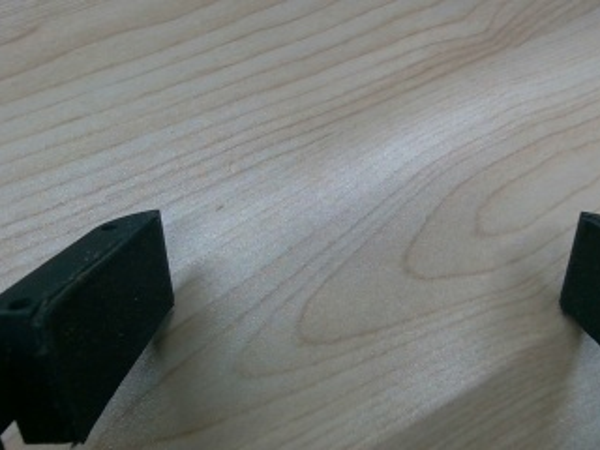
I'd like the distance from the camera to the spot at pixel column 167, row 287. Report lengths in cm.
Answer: It's about 9.2 centimetres away.
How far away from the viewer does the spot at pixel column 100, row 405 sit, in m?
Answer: The depth is 0.065 metres.
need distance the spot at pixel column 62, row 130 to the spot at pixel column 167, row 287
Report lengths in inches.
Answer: Around 2.4 inches.
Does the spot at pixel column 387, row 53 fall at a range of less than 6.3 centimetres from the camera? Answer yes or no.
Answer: No.
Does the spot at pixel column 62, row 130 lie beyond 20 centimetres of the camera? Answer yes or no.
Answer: No.
